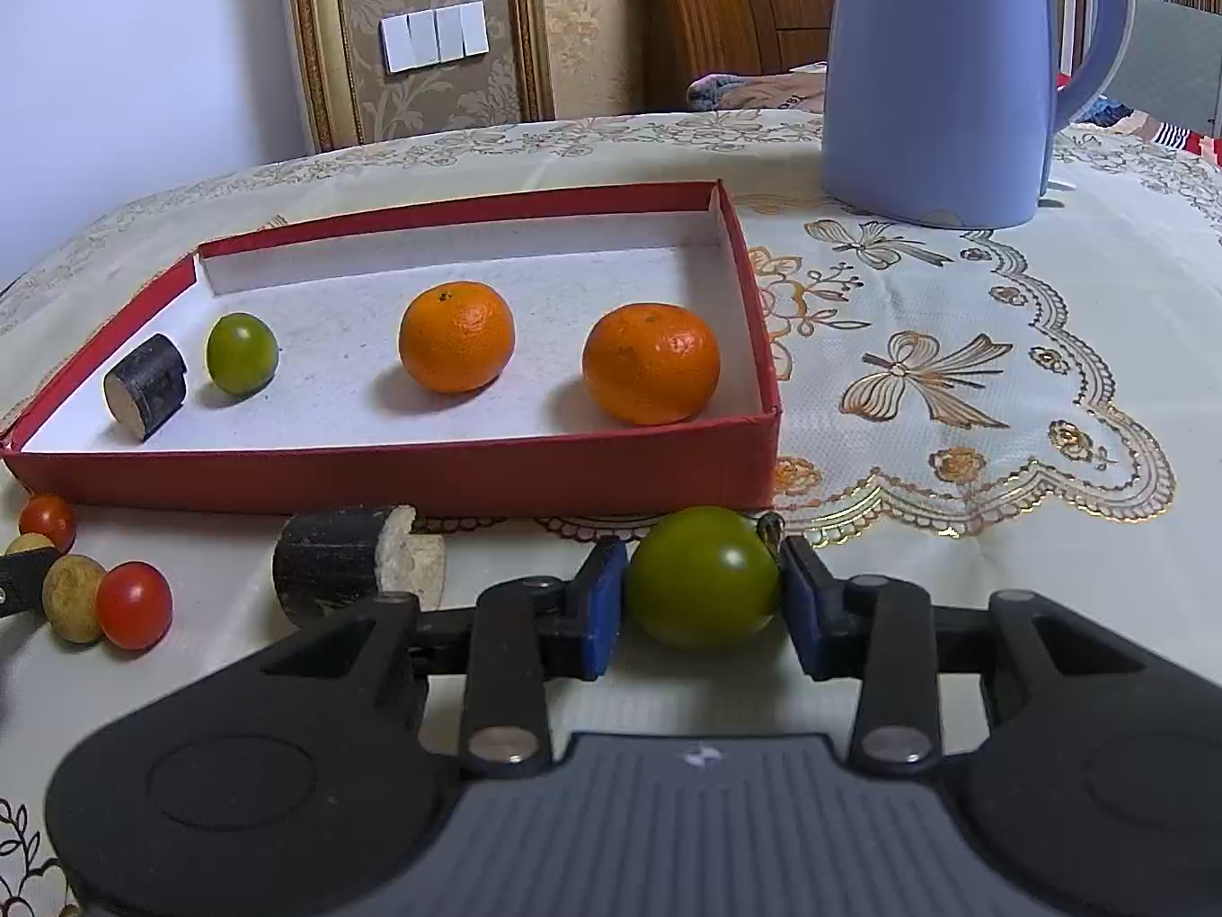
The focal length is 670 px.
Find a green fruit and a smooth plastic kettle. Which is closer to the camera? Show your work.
Green fruit: at (701, 583), depth ≈ 12.1 cm
Smooth plastic kettle: at (945, 105), depth ≈ 33.4 cm
Comparison: 12.1 < 33.4
Closer to the camera: green fruit
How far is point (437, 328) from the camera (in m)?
0.218
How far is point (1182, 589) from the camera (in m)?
0.147
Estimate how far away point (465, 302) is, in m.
0.223
